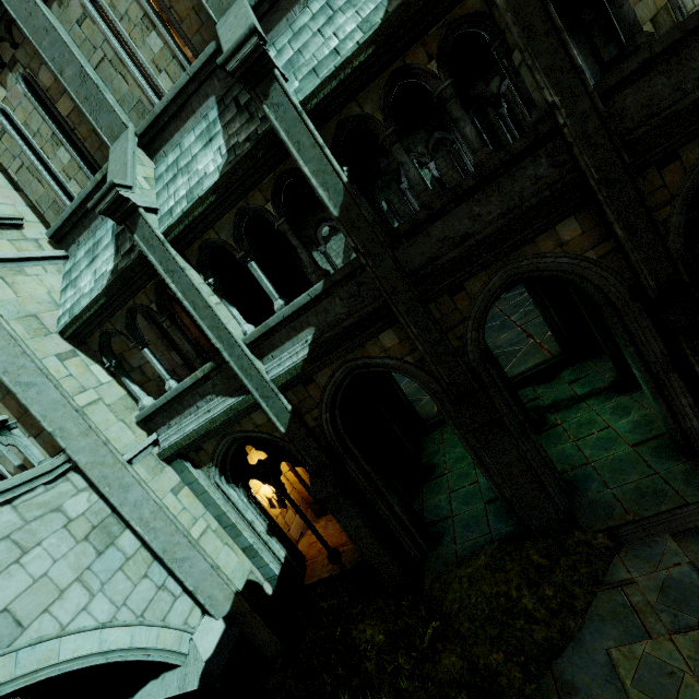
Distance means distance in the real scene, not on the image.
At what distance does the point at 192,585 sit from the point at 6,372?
17.1ft

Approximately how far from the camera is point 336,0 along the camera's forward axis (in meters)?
5.48

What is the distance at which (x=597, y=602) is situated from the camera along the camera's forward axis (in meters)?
5.30

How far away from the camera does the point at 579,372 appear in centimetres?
1013

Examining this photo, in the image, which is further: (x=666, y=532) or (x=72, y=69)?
(x=72, y=69)

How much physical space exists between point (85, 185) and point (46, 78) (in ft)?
6.85

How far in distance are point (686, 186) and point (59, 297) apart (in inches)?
457

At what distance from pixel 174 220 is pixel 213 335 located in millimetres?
2122

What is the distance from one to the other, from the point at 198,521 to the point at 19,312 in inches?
222

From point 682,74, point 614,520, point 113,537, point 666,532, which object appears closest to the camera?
point 682,74

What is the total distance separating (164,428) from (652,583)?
359 inches

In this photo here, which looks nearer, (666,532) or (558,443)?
(666,532)

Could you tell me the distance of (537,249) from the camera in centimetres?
539

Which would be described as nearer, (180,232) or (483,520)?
(180,232)

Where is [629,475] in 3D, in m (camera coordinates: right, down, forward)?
(5.25, 2.36, 6.55)

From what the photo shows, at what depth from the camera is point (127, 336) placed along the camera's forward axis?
24.2ft

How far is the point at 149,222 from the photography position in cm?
612

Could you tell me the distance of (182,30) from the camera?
21.4 ft

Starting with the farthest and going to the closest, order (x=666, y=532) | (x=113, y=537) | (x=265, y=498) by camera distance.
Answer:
(x=265, y=498) → (x=113, y=537) → (x=666, y=532)

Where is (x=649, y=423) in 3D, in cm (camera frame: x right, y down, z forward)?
(621, 153, 724)

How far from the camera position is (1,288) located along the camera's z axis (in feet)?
22.6

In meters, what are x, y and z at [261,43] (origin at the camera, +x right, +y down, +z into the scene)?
(-1.22, -4.24, 4.83)

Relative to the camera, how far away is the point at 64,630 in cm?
532
